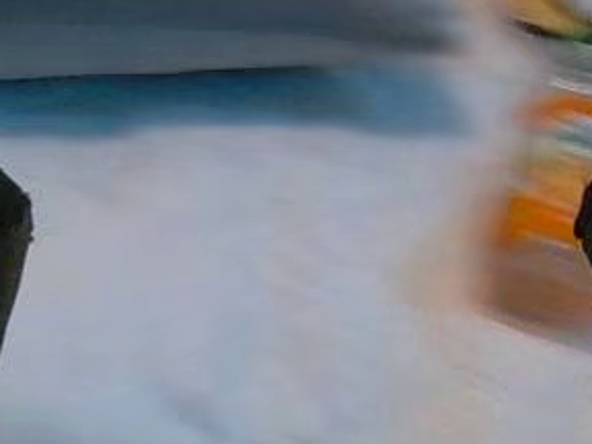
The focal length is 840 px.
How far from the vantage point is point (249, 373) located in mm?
334

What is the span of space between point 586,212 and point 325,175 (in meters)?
0.29

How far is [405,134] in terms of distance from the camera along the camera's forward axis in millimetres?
421

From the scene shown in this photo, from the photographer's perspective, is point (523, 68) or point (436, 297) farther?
point (523, 68)

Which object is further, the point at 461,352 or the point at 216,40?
the point at 216,40

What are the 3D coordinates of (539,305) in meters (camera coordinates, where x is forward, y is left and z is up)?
(0.337, -0.095, -0.032)

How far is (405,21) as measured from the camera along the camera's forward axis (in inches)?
14.89

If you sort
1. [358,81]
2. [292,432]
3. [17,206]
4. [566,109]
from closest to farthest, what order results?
1. [17,206]
2. [292,432]
3. [566,109]
4. [358,81]

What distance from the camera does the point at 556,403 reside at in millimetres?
326

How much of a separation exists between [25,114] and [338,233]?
6.76 inches

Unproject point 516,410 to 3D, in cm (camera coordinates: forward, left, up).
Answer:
(32.5, -8.2, -6.9)

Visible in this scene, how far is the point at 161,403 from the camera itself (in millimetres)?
328

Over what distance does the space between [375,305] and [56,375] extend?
0.430ft

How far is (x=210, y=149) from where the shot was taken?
0.41 m

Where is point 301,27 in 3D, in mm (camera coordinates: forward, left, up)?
(380, -2, 90)

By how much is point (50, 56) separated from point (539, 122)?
0.741 feet

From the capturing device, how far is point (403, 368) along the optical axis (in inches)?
13.19

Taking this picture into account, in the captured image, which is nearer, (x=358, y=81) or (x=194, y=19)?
(x=194, y=19)

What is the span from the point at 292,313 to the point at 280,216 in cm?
5.1

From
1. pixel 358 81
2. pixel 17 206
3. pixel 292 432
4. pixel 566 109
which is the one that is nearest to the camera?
pixel 17 206

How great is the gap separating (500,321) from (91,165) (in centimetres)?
19.8

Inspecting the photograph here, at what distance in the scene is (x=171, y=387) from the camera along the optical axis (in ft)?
1.08

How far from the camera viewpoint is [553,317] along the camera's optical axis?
1.111ft
